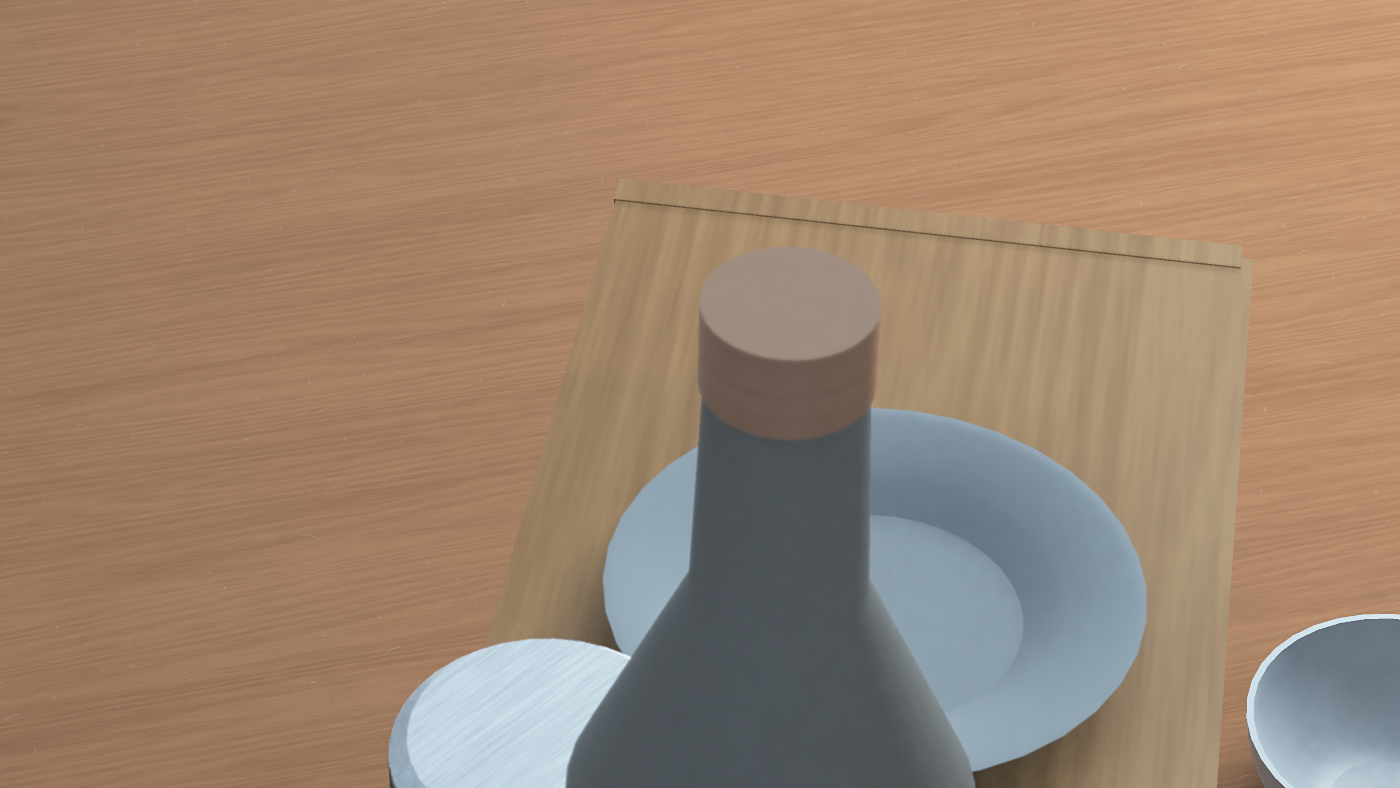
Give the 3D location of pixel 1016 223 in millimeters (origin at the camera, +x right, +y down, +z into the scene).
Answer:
(97, -52, 1111)

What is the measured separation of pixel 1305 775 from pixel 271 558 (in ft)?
1.616

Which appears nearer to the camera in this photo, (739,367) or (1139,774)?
(739,367)

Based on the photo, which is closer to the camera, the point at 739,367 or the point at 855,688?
the point at 739,367

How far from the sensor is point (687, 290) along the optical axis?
1084mm

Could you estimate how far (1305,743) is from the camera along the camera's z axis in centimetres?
162.4

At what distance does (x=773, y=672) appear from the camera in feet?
2.063

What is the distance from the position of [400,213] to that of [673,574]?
0.981 metres

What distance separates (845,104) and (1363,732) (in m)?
0.537

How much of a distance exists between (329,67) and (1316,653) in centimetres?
69.8

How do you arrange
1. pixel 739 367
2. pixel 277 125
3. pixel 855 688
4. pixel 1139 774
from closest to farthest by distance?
pixel 739 367 < pixel 855 688 < pixel 1139 774 < pixel 277 125

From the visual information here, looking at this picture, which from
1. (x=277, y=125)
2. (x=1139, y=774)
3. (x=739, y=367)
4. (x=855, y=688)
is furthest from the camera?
(x=277, y=125)

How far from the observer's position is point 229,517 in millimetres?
1746

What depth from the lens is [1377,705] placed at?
1.637 metres

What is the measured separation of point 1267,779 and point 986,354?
0.550 m

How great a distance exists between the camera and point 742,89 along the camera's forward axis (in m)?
2.023

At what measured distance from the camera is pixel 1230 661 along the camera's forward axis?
1.681 meters

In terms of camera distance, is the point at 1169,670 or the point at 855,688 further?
the point at 1169,670

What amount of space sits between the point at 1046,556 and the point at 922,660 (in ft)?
0.162

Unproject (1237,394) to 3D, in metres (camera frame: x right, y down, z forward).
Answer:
(0.155, 0.000, 1.051)

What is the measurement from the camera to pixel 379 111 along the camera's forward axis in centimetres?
200.1

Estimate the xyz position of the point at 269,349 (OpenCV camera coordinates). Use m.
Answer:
(-0.218, -0.023, 1.843)

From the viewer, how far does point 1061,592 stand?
97.2 cm
